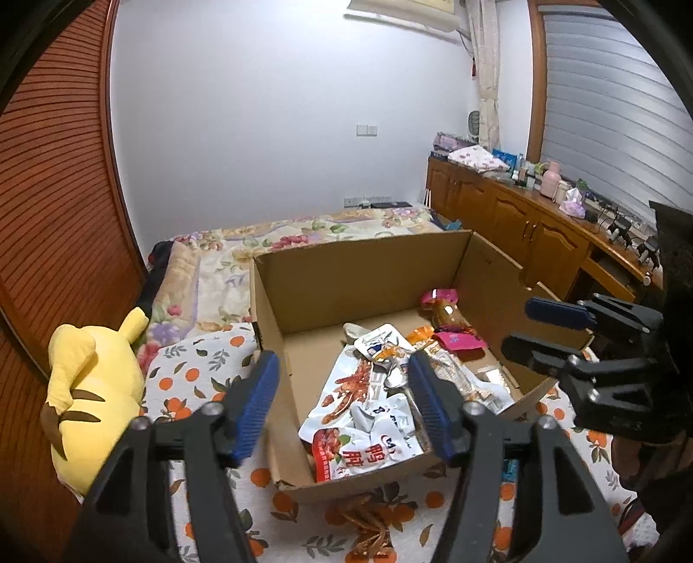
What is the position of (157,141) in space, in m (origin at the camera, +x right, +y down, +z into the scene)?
(-1.336, -1.039, 1.333)

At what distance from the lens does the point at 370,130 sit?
1.806m

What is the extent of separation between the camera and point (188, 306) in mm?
719

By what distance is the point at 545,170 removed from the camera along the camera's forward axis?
129.5cm

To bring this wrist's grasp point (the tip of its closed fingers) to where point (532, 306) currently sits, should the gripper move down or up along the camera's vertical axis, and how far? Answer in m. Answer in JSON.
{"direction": "up", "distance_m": 0.020}

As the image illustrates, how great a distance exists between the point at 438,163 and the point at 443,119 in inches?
17.17

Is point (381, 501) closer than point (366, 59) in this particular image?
Yes

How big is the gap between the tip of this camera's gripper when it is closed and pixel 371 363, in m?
0.179

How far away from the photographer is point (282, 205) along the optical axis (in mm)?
1983

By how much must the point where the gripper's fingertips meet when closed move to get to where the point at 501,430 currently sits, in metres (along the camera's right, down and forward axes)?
(0.047, 0.008, -0.071)

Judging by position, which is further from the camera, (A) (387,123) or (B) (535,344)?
(A) (387,123)

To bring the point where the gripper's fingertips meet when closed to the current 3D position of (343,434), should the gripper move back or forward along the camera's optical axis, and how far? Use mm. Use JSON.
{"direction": "forward", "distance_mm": 83}

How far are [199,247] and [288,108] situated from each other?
3.990 feet

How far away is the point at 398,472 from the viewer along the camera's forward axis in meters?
0.144

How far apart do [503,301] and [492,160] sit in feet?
5.779

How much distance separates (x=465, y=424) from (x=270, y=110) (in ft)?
6.578

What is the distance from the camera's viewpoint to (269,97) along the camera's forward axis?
4.750 feet

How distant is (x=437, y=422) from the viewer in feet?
0.241

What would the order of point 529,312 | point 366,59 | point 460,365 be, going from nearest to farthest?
point 529,312 → point 460,365 → point 366,59

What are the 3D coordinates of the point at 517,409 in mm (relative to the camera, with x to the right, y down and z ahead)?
(140, 99, 165)

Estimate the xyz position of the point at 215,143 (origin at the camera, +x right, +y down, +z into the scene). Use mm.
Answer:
(-914, -1015, 1525)

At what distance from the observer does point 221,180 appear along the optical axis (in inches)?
67.11

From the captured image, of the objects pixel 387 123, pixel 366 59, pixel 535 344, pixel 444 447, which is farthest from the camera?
pixel 387 123

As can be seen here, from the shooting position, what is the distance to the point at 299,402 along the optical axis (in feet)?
0.890

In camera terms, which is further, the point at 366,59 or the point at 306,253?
the point at 366,59

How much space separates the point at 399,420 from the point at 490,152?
216.2 cm

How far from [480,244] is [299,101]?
5.913 feet
